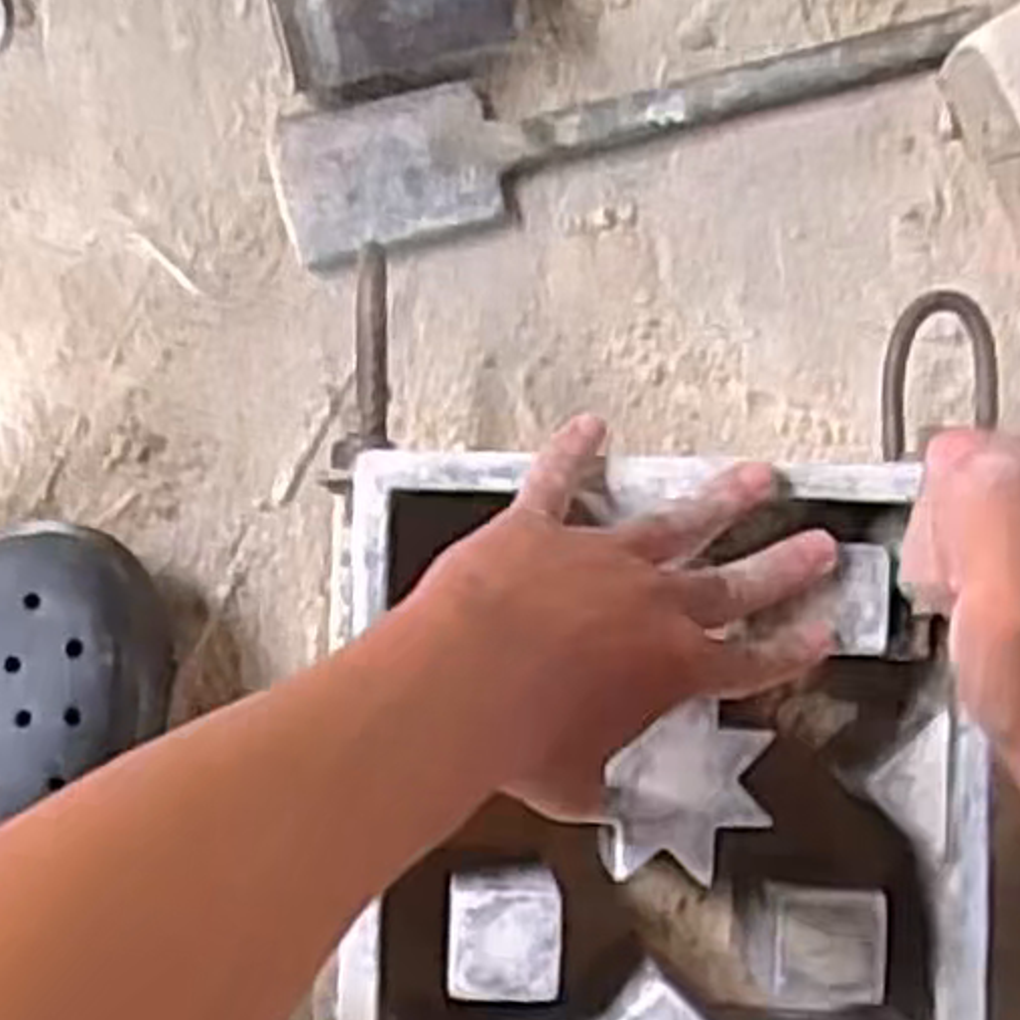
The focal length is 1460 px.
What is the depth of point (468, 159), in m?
0.637
